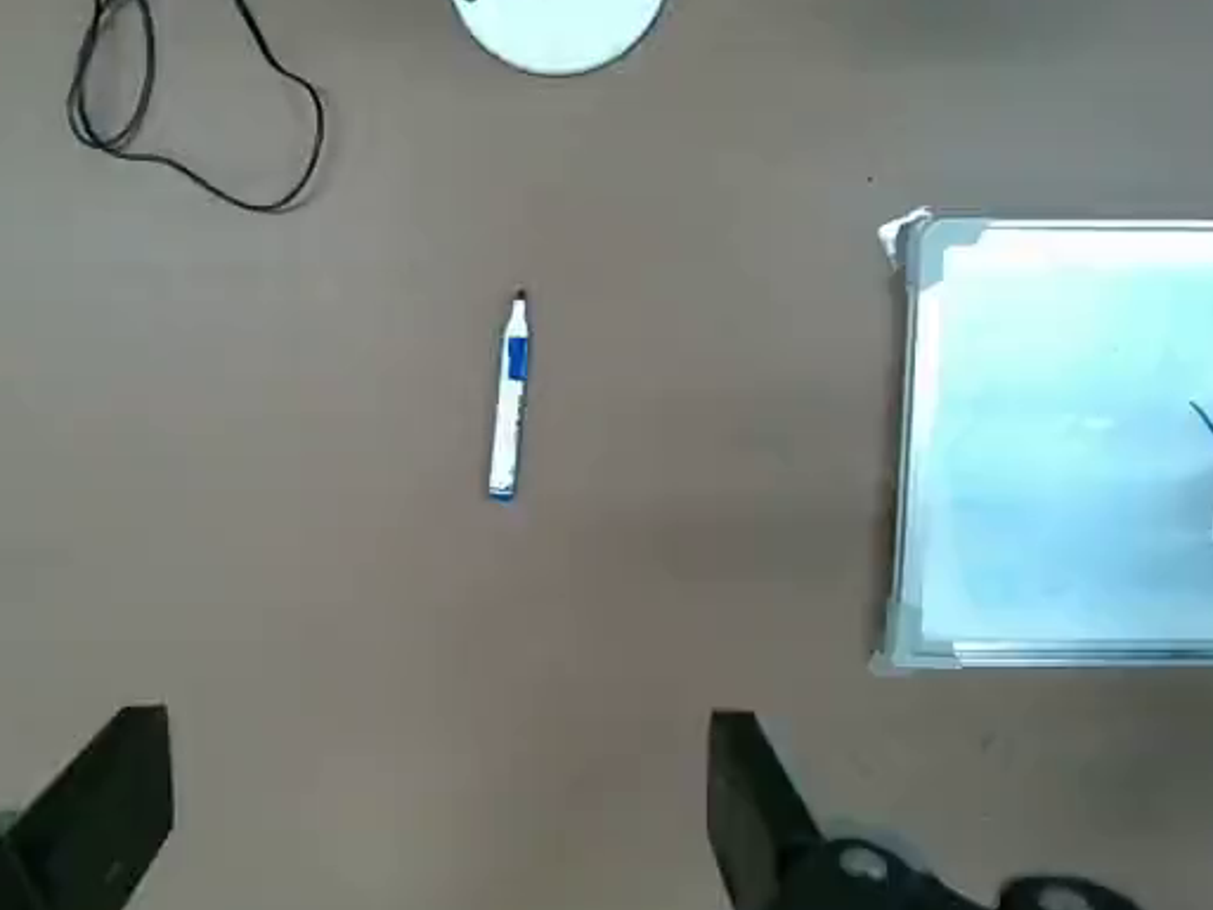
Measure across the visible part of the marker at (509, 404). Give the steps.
Physical span: about 13.9 cm
Opposite edges: (501, 500), (520, 290)
Span in pixels = sqrt((520 - 501)^2 + (500 - 290)^2) = 211 px
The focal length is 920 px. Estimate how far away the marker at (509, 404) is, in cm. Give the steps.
Distance from the camera = focal length * physical span / span in pixels = 920 * 13.9 / 211 = 60.6 cm
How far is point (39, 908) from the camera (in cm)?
8.4
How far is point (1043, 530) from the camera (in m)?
0.601
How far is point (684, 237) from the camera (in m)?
0.596
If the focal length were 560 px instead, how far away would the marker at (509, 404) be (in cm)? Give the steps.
Distance from the camera = focal length * physical span / span in pixels = 560 * 13.9 / 211 = 36.9 cm
